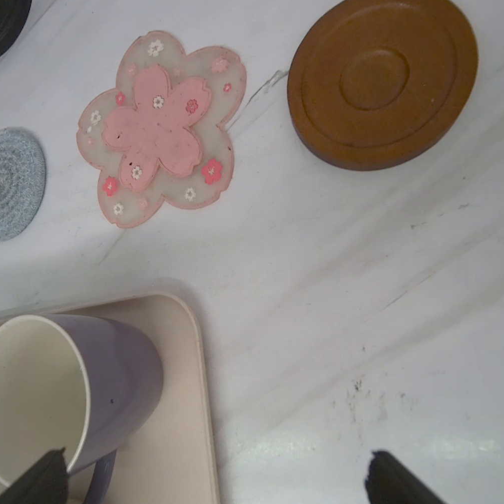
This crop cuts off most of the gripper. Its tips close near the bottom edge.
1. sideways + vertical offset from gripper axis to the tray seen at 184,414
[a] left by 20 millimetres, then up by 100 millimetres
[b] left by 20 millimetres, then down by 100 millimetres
b
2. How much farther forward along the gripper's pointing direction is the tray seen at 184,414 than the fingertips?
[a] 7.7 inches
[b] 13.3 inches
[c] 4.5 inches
c
